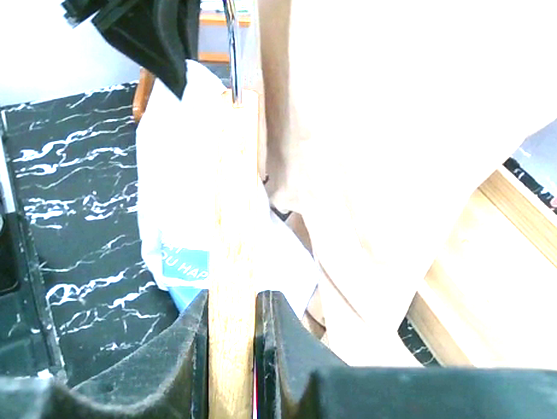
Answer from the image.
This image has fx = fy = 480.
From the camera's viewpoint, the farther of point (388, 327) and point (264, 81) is point (388, 327).
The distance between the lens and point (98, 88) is 850mm.
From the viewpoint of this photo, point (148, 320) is 525mm away.
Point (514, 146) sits 551mm from the camera.
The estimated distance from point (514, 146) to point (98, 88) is 676mm.
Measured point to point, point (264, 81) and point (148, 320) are 302mm apart.
